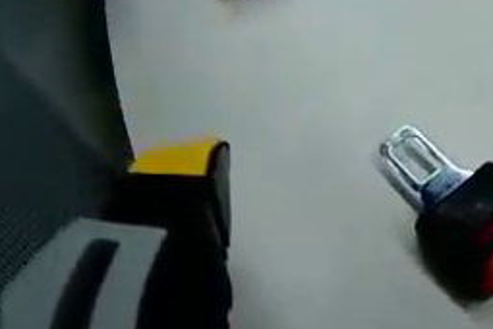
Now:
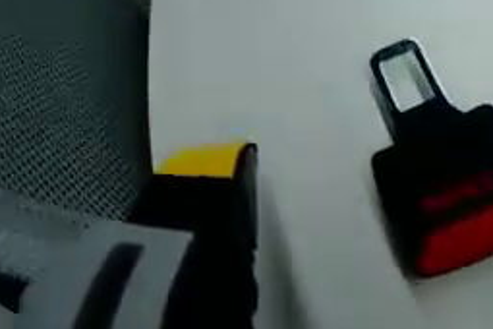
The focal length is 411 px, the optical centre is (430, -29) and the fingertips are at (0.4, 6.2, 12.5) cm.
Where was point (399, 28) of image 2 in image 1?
[390, 119]
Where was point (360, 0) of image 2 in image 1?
[340, 100]
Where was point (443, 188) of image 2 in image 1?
[486, 224]
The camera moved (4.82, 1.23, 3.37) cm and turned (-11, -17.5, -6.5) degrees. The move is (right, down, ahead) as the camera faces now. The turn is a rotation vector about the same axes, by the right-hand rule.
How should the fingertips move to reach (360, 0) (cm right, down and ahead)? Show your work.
In image 1: (340, 100)
Lens distortion: small
Corrected for the turn = (340, 100) rotated by (11, 17.5, 6.5) degrees = (459, 12)
Parallax in x = 459 - 360 = 99 px
Pixels from centre = 459 - 430 = 29 px
Depth = (focal length * move right - pixels from centre * move ahead) / parallax = (411 * 4.82 - 29 * 3.37) / 99 = (1981.02 - 97.73) / 99 = 1883.29 / 99 = 19.0 cm
Right of the camera = (x - centre x) * depth / focal length = (360 - 430) * 19.0 / 411 = -3.2 cm
Down from the camera = (y - centre y) * depth / focal length = (0 - (-29)) * 19.0 / 411 = 1.3 cm
Offset = (right, down, depth) - fingertips = (-3.2, 1.3, 19.0) - (0.4, 6.2, 12.5) = (-3.6, -4.9, 6.5) cm
Between the fingers? no
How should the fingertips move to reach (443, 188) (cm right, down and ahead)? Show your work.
In image 1: (486, 224)
Lens distortion: noticeable, but triangulation still works here
Corrected for the turn = (486, 224) rotated by (11, 17.5, 6.5) degrees = (586, 152)
Parallax in x = 586 - 443 = 143 px
Pixels from centre = 586 - 430 = 156 px
Depth = (focal length * move right - pixels from centre * move ahead) / parallax = (411 * 4.82 - 156 * 3.37) / 143 = (1981.02 - 525.72) / 143 = 1455.3 / 143 = 10.2 cm
Right of the camera: about 0.4 cm
Down from the camera: about 6.0 cm
Offset = (right, down, depth) - fingertips = (0.4, 6.0, 10.2) - (0.4, 6.2, 12.5) = (0.0, -0.2, -2.3) cm
Between the fingers? yes
